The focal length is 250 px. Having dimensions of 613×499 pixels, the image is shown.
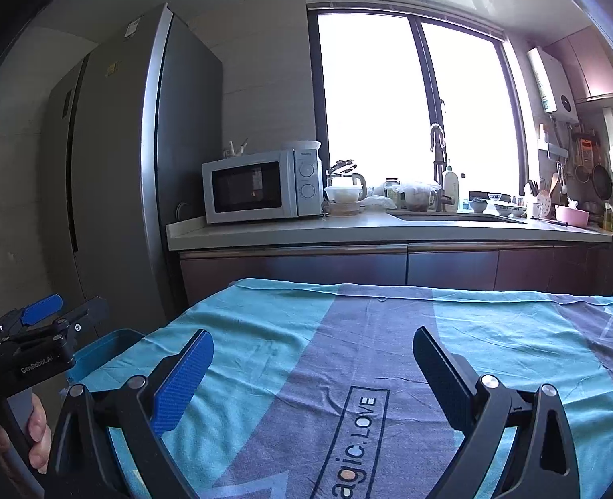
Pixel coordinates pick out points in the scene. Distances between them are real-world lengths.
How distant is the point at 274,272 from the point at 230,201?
365 millimetres

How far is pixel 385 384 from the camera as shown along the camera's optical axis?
209 mm

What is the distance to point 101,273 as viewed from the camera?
0.689 m

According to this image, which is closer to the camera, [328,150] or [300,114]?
[300,114]

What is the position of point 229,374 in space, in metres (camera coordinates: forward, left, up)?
(0.236, 0.086, -0.136)

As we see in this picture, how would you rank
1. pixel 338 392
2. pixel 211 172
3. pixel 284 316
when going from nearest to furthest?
1. pixel 338 392
2. pixel 284 316
3. pixel 211 172

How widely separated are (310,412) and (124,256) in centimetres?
78.2

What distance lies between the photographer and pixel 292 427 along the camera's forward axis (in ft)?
0.550

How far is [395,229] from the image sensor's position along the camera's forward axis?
646mm

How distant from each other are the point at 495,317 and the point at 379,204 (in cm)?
89.8

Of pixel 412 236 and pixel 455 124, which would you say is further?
pixel 455 124

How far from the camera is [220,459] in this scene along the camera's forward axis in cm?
13.0

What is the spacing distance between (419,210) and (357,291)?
834 mm

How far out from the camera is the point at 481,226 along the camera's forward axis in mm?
620

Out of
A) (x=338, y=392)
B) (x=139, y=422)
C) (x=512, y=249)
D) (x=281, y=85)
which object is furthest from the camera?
(x=281, y=85)

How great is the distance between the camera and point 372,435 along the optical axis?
151mm

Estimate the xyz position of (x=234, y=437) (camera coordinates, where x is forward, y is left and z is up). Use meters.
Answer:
(0.154, 0.061, -0.154)

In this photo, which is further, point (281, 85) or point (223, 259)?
point (281, 85)

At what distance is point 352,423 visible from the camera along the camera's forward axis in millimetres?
167

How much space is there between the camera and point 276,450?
14.4cm

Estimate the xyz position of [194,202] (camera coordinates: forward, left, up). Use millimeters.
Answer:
(922, 456, 195)

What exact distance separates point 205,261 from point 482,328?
2.393 feet

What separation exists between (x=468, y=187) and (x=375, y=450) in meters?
1.370
